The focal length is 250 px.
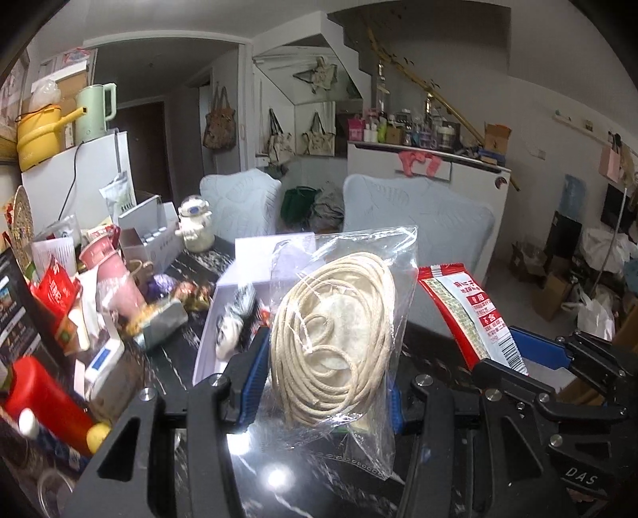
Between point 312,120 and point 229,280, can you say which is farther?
point 312,120

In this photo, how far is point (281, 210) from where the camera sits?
7.493 ft

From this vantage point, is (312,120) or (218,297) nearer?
(218,297)

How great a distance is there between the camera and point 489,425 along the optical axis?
0.048 metres

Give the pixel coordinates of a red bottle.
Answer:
(44, 403)

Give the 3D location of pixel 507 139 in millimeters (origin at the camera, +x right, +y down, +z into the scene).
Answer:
(1183, -813, 1018)

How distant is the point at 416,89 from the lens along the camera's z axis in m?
1.437

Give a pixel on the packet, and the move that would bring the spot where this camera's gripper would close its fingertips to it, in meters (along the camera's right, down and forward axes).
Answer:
[475,315], offset (0.100, -0.005, 0.000)

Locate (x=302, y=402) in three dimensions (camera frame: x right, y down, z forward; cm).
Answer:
(-0.7, 5.7, 9.4)

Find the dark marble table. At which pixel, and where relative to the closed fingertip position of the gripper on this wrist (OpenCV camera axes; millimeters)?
[180, 359], offset (-229, 115, 211)

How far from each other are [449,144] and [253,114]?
1.548 meters

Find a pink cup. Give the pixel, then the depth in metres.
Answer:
(108, 259), 0.343 metres

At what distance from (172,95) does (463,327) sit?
4.108m

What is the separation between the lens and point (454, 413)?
5.7cm

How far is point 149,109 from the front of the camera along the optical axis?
7.741 feet

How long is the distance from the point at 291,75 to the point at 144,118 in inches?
93.14

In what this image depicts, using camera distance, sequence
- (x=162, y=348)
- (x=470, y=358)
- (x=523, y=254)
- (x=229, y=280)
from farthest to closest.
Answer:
1. (x=523, y=254)
2. (x=229, y=280)
3. (x=162, y=348)
4. (x=470, y=358)

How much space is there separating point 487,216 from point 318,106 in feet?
7.837

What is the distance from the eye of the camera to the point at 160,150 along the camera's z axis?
280.6cm

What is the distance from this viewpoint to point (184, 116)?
247.1cm

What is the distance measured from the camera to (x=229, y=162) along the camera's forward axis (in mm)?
2050

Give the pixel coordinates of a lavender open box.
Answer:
(223, 303)
